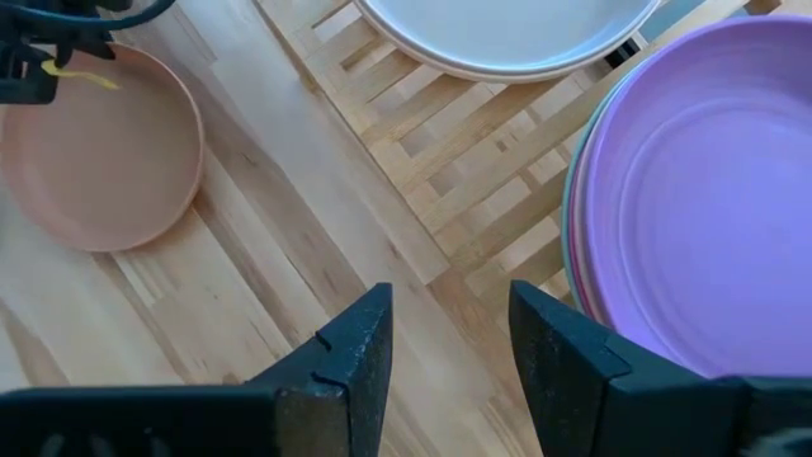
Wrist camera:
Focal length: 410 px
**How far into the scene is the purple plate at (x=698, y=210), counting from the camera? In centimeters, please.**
18.5

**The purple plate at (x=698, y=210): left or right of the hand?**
right

